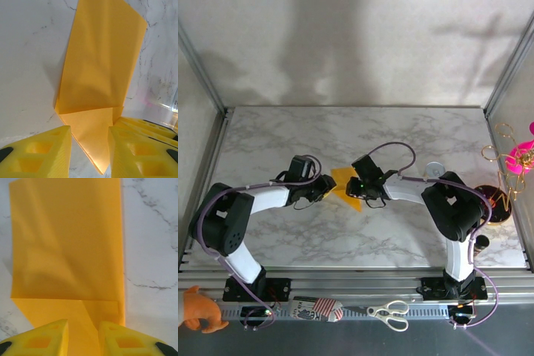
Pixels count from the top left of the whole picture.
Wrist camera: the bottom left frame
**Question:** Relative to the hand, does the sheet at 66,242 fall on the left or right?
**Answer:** Left

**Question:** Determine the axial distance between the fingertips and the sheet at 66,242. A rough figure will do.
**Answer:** 0.04 meters

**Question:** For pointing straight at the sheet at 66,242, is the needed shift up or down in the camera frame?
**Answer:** Up

